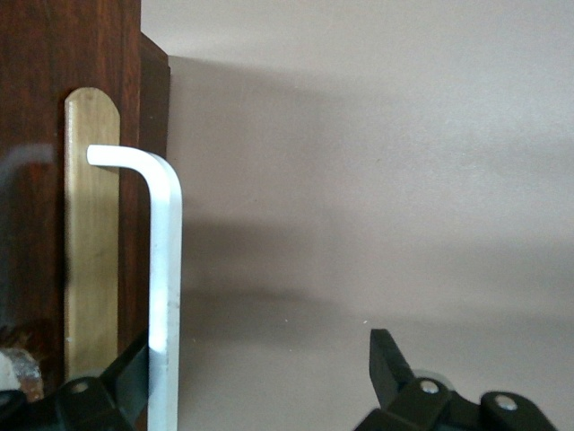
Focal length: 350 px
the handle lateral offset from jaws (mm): 36 left
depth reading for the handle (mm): 125
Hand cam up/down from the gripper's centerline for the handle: up
